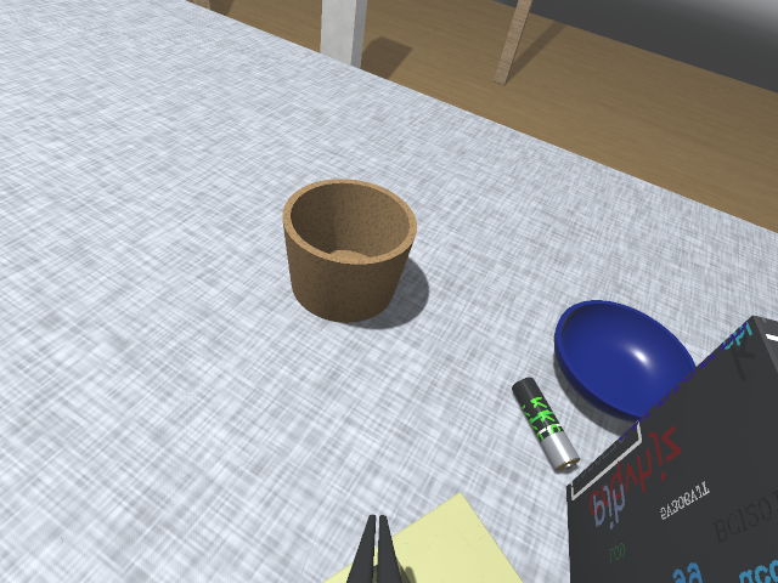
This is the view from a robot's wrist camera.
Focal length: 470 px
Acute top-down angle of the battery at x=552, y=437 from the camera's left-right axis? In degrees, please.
Roughly 72°
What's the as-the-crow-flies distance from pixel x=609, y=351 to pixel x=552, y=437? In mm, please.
Roughly 92 millimetres
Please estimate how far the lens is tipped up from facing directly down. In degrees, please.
Roughly 44°
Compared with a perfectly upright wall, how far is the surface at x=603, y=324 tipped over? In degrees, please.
Roughly 38°
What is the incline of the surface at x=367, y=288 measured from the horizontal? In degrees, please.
Roughly 85°
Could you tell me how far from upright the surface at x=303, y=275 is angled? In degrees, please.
Roughly 6°
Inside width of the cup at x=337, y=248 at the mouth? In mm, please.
Roughly 70 millimetres
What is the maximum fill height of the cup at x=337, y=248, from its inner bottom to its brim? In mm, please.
Roughly 54 millimetres
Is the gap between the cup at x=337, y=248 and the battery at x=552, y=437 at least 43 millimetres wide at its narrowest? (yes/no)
Yes
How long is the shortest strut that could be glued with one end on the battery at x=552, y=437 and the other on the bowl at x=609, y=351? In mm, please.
Roughly 17 millimetres
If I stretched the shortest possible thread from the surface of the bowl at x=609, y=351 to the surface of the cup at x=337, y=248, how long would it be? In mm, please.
Roughly 99 millimetres
